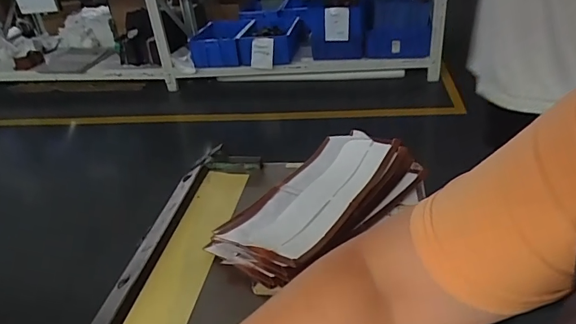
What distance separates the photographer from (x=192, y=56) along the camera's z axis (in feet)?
8.93

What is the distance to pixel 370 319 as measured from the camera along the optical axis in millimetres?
277

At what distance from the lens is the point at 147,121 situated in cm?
258.7

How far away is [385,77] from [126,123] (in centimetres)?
163.1

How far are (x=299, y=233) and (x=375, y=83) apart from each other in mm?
2428

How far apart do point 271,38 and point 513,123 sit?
6.905ft

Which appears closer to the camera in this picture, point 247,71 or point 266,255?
point 266,255

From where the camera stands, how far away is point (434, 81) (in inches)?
102.29

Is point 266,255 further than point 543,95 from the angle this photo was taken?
No

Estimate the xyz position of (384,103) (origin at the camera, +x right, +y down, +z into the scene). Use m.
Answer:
(0.652, -0.393, 2.884)

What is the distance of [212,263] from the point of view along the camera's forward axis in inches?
17.24

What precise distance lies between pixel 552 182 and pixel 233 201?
37.3 cm

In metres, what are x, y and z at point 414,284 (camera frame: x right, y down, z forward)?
(0.081, 0.079, 0.276)

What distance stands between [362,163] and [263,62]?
89.73 inches

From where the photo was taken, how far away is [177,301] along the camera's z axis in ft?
1.29

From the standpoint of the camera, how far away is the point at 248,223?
456mm

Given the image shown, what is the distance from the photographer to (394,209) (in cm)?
47.9

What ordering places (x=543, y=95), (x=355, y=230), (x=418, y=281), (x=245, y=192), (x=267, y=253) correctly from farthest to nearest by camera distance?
(x=543, y=95) → (x=245, y=192) → (x=355, y=230) → (x=267, y=253) → (x=418, y=281)

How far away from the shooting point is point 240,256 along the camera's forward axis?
415 millimetres

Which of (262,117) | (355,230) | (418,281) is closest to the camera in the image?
(418,281)

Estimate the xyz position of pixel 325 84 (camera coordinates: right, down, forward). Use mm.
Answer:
(246, -508, 2805)

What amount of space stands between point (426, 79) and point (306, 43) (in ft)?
2.62

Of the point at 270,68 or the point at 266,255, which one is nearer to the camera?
the point at 266,255
